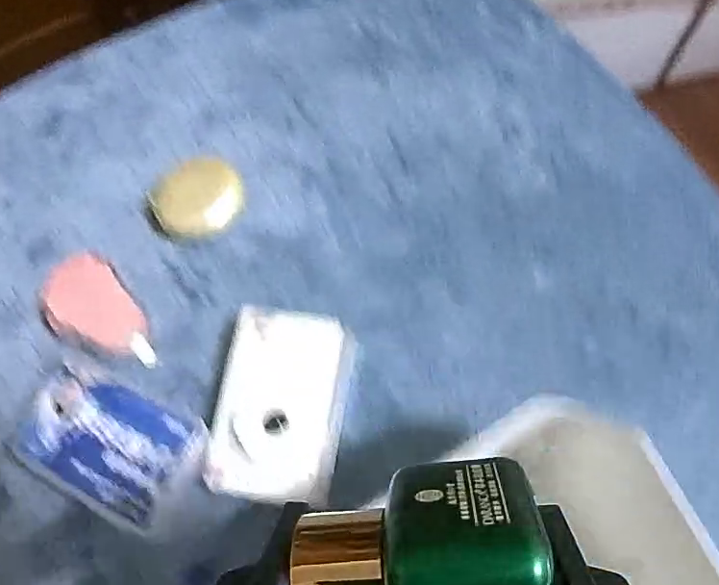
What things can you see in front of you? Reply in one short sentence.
I can see a green bottle with a gold cap, a white box, a blue-and-white packet, a pink object with a white tip, a round gold object and part of a pale tray-like container on a blue surface.

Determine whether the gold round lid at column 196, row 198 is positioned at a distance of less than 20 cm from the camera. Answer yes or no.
No.

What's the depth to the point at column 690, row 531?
Its depth is about 18.1 cm.

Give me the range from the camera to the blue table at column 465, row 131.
Around 37.5 cm.

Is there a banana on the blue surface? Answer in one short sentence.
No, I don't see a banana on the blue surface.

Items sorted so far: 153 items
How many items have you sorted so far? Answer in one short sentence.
I have sorted 153 items so far.

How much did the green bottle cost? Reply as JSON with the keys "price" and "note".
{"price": null, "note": "The photo doesn't show what it cost, so I can't tell."}

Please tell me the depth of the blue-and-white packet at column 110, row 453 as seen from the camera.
The camera is 23.9 cm from the blue-and-white packet at column 110, row 453.

